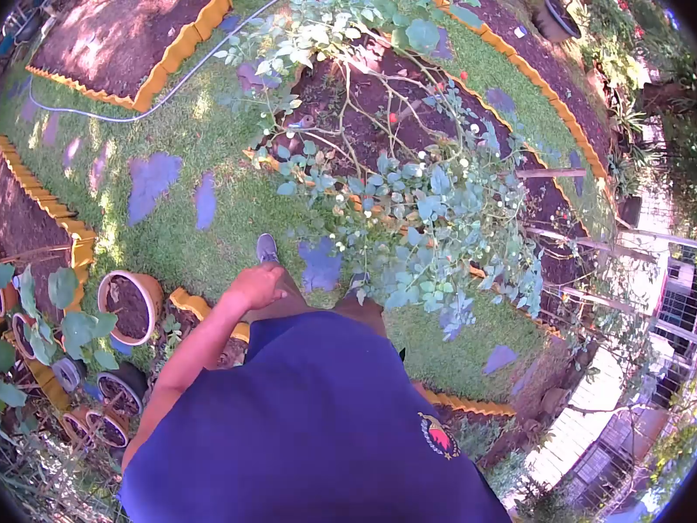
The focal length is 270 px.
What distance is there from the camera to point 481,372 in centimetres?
187.6

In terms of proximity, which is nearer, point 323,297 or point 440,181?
point 440,181

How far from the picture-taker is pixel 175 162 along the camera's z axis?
3.865 feet

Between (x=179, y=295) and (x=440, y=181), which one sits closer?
(x=440, y=181)

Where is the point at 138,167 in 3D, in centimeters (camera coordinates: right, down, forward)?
(-120.9, -54.0, 111.2)

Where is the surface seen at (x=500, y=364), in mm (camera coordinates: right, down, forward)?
(1303, 879, 1889)

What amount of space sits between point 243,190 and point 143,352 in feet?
4.071

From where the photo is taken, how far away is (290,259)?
136.5cm

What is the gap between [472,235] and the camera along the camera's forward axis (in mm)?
563

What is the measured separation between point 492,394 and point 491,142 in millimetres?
2144

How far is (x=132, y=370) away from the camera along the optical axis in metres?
1.292

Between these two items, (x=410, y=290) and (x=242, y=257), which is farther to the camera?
(x=242, y=257)

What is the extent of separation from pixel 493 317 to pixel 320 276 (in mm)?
1344

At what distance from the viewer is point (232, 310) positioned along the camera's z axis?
1.367ft

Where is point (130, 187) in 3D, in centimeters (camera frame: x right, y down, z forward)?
(-125.6, -42.0, 111.4)

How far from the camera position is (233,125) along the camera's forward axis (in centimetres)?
123.2

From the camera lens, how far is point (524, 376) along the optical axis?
2081mm

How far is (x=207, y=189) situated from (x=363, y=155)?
0.845m

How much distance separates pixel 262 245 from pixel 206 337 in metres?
0.974

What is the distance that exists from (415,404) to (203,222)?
134.9 centimetres

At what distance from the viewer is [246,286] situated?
1.487 feet
